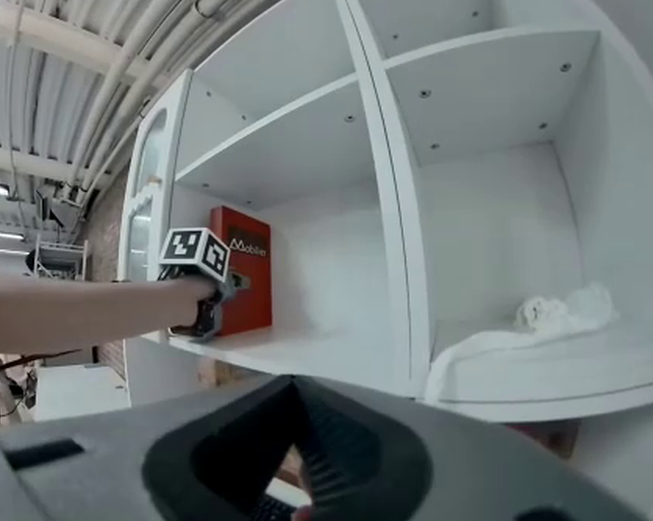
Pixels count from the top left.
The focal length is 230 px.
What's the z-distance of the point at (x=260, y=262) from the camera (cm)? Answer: Maybe 53.6 cm.
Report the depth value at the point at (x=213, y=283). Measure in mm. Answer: 346 mm.
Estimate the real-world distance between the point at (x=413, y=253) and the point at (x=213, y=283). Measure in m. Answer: My estimate is 0.298 m.
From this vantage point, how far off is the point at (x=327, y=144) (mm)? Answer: Somewhere near 351 mm.
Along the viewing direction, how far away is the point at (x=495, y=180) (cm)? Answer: Roughly 35.4 cm.
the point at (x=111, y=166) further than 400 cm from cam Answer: nope
